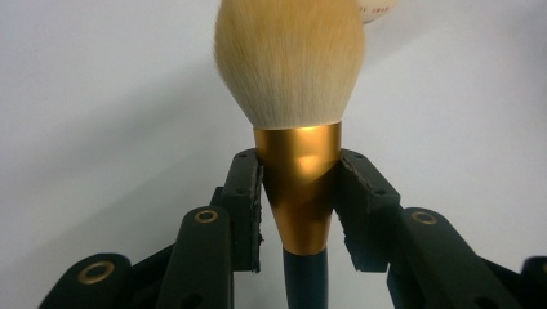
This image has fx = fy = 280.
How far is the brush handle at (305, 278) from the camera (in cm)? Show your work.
Real size ≈ 1.4 cm
Edges: (285, 278), (327, 278)
Size in the image = 327 - 285 = 42 px
Distance = focal length × real size / size in the image = 280 × 1.4 / 42 = 9.3 cm
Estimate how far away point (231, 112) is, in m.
0.19
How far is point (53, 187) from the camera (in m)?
0.15
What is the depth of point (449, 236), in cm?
6.2
